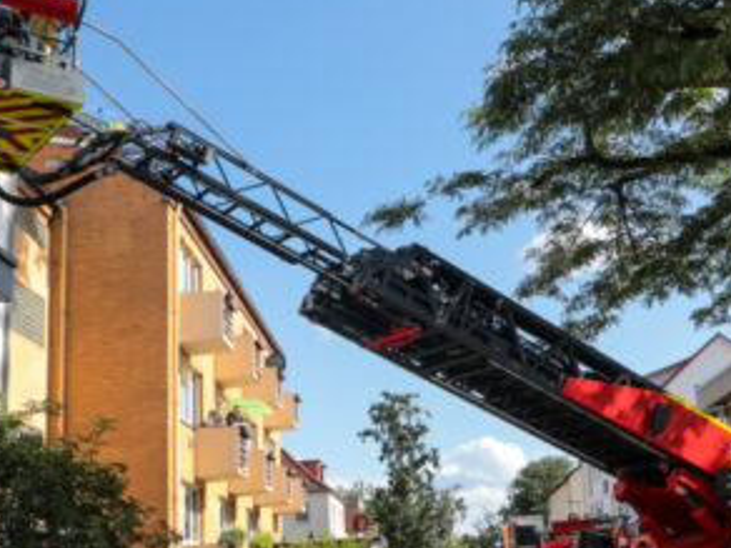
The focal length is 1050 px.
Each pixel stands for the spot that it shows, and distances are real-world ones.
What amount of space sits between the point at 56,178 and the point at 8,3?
233cm

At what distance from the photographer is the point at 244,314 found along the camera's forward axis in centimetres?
3563

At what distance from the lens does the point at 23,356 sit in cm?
1827

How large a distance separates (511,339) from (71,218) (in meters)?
16.8

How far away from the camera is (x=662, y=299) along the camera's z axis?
15.9 meters

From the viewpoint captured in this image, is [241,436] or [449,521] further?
[449,521]

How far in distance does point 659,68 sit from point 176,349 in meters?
15.5

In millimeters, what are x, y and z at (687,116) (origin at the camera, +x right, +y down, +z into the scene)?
(4169, -2016, 13918)

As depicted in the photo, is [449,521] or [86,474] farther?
[449,521]

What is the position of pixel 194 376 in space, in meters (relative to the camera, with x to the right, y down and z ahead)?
(-4.50, 2.71, 27.29)

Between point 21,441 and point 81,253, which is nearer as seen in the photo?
point 21,441

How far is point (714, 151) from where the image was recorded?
13.5m

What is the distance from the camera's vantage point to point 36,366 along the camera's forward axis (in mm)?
19181

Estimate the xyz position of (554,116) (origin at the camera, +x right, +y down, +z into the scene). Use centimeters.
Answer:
(227, -187, 1286)

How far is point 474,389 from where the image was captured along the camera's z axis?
11130mm

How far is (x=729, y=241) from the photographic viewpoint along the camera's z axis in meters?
15.6

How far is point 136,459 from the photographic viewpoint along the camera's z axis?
907 inches

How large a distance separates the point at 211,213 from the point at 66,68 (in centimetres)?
260

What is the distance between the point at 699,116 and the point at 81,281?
1524 centimetres

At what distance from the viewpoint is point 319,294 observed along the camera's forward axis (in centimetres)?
1084

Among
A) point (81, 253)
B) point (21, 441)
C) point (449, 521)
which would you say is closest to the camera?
point (21, 441)

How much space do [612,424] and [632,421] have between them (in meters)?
0.19

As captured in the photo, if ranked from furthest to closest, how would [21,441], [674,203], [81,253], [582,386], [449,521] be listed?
1. [449,521]
2. [81,253]
3. [674,203]
4. [21,441]
5. [582,386]
